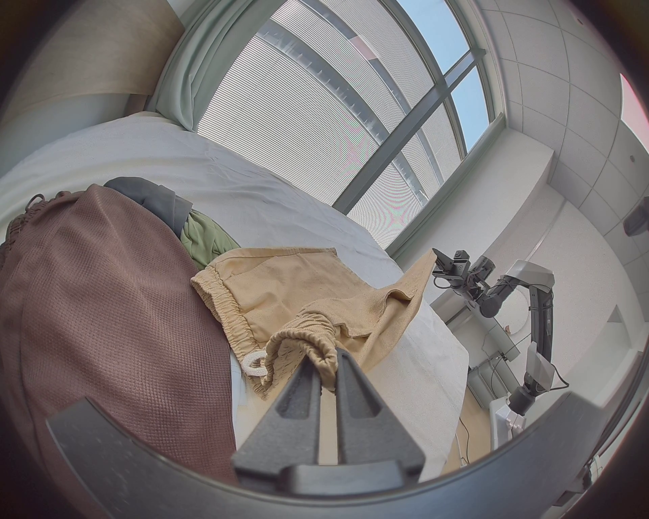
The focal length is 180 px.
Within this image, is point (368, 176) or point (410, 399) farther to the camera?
point (368, 176)

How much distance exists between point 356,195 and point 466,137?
179.1 centimetres

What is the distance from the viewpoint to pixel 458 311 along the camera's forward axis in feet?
6.59

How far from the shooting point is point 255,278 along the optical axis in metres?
0.25

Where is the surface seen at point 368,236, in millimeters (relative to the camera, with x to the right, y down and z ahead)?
(408, -221, 1555)

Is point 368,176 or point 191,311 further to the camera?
point 368,176

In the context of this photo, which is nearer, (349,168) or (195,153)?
(195,153)

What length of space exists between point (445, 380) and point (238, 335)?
0.65m

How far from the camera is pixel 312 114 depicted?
3.161ft

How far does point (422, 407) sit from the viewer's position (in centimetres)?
28.1

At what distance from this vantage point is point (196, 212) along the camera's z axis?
0.812 feet

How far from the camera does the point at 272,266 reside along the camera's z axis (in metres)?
0.30

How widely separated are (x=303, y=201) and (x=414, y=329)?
2.714 ft

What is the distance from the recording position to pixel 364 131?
1.21 metres

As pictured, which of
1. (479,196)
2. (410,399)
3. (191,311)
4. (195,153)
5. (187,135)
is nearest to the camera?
(191,311)

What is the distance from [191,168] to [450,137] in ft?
7.84

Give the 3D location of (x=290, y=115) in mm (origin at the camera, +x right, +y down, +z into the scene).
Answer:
(-216, -925, 912)

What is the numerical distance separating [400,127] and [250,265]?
5.641 feet

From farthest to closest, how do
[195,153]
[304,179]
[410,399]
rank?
1. [304,179]
2. [195,153]
3. [410,399]

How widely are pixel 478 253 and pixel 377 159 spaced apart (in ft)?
4.90

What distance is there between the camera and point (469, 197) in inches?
65.72

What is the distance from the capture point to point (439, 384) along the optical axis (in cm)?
39.4

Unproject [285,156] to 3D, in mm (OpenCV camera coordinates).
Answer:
(-271, -726, 1096)
